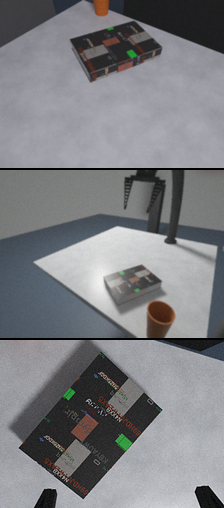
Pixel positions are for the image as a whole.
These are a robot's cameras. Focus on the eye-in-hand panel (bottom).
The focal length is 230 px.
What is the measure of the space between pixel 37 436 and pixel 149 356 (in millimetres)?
248

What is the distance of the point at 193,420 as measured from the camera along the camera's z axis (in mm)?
454

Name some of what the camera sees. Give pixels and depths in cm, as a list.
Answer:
- book (91, 427): 39.2 cm

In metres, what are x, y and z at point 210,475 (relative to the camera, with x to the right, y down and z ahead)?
(0.202, 0.106, 0.470)

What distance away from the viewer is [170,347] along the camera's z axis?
17.13 inches

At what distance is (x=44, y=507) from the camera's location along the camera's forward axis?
0.100 m

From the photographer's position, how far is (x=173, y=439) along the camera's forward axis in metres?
0.452

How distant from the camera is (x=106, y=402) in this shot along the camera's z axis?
1.286 ft

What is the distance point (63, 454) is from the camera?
389mm

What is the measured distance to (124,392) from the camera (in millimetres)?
395

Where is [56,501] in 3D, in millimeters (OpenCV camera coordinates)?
(-108, 152, 429)

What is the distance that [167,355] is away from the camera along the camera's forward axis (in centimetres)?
43.6
